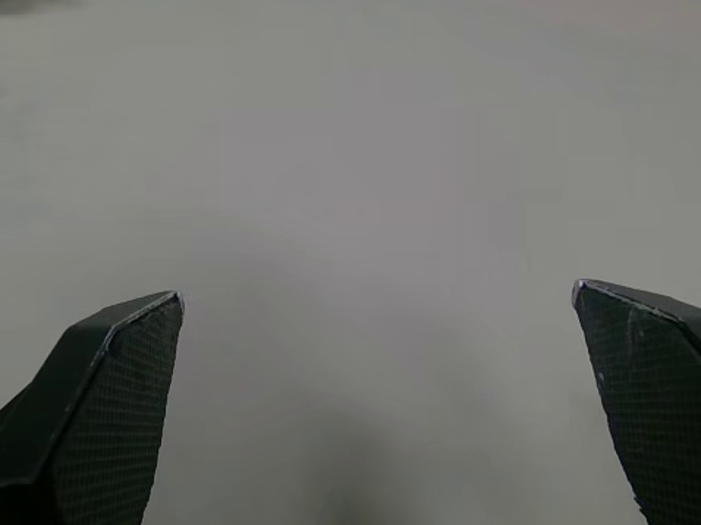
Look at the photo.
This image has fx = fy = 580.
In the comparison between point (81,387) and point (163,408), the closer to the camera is point (81,387).
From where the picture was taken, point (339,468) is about 13.0 cm away.
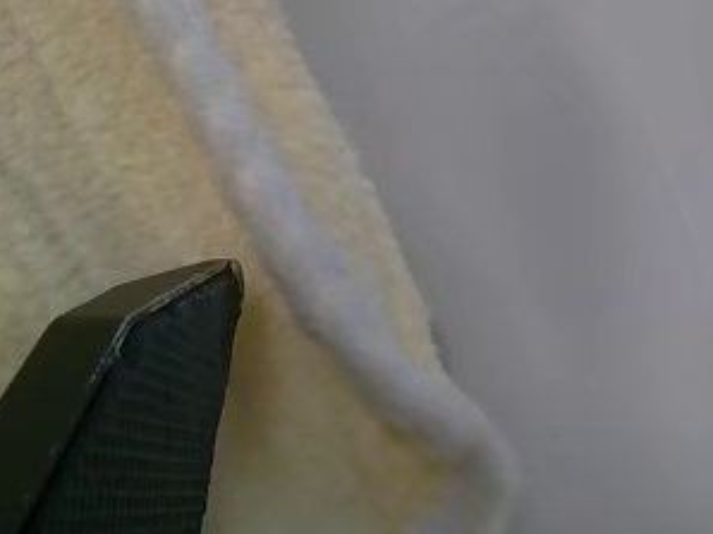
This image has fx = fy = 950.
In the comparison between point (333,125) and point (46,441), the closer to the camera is point (46,441).
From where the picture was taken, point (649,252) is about 14.9 cm away.
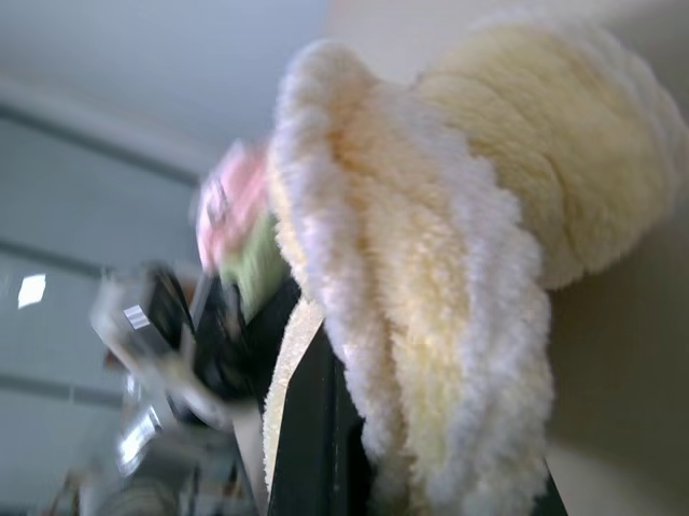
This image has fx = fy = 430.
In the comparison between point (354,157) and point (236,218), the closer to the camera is point (354,157).
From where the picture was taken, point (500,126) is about 8.2 cm away.
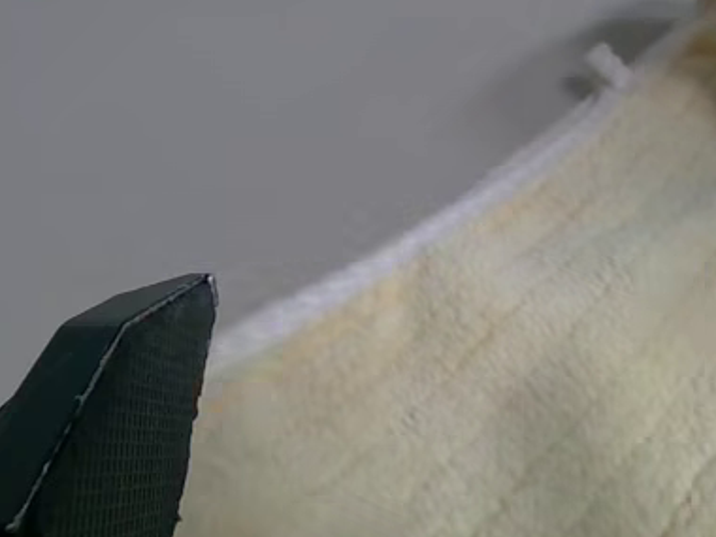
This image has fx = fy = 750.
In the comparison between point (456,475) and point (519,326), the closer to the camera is point (456,475).
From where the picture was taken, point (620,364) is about 15.8 cm away.
